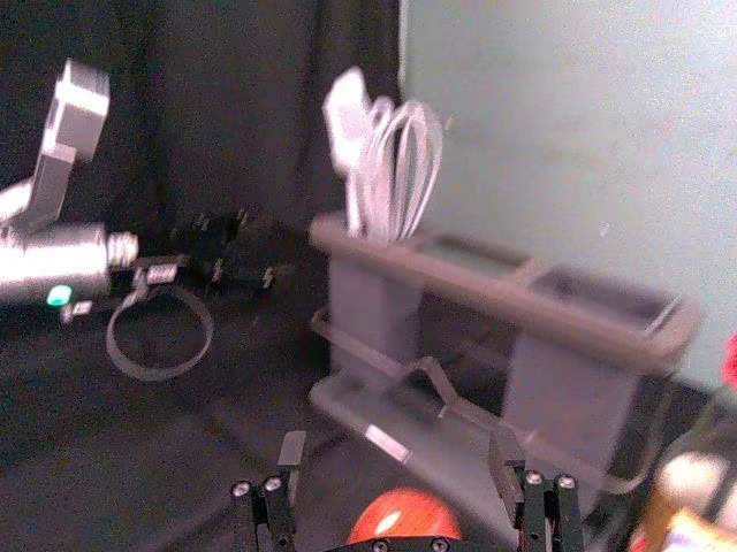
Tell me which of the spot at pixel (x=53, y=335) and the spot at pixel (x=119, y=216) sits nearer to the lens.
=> spot at pixel (x=53, y=335)
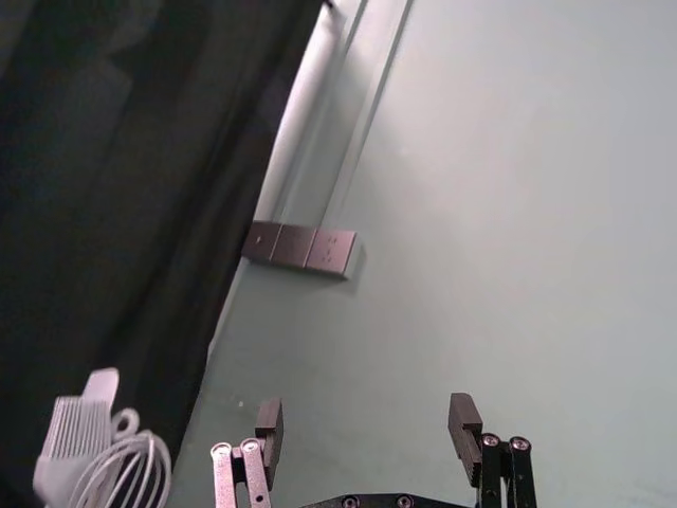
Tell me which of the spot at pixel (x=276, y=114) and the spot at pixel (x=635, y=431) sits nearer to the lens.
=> spot at pixel (x=635, y=431)
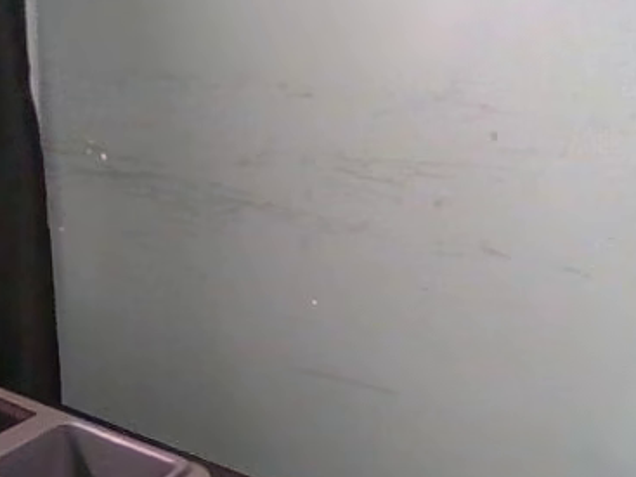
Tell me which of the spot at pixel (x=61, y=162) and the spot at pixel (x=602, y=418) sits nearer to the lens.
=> spot at pixel (x=602, y=418)
